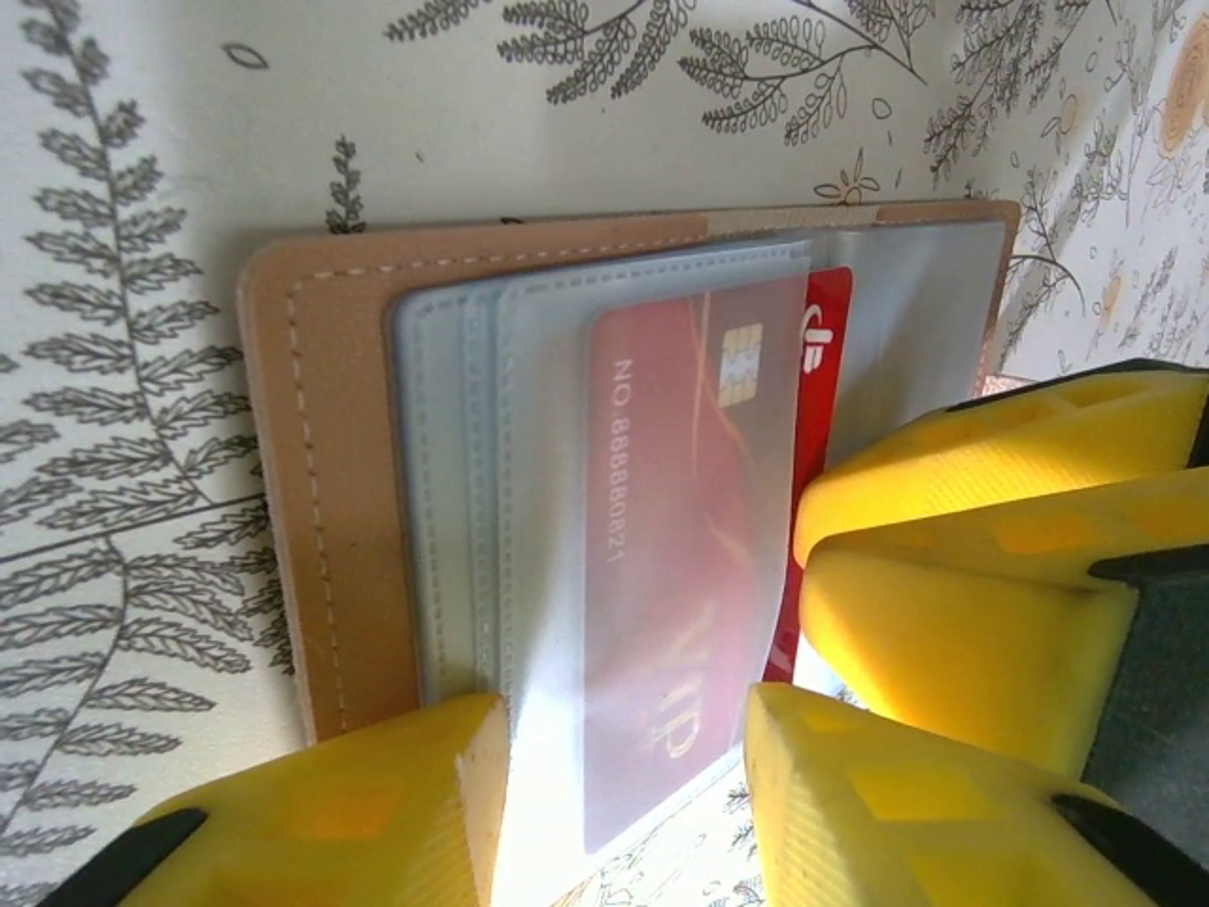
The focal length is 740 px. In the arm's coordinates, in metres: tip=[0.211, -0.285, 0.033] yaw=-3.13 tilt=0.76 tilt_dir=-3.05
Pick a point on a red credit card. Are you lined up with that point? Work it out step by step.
Red credit card: pixel (690, 376)
Going straight down, the gripper lands at: (567, 681)
Error right in the image ≈ 0.020 m
Error up in the image ≈ 0.040 m
Image right, in the arm's axes = (cos(yaw), sin(yaw)) = (cos(-3.13), sin(-3.13)) = (-1.000, -0.012)
Image up, in the arm's axes = (-sin(yaw), cos(yaw)) = (0.012, -1.000)
Move = error right × image right + error up × image up = 0.020 × (-1.000, -0.012) + 0.040 × (0.012, -1.000) = (-0.020, -0.040) m
Target = tip + move = (0.211, -0.285) + (-0.020, -0.040) = (0.191, -0.325) m
Length of the move = √((-0.020)² + (-0.040)²) = 0.045 m
Lined up (within 0.02 m)? 0.045 ≥ 0.02, so no
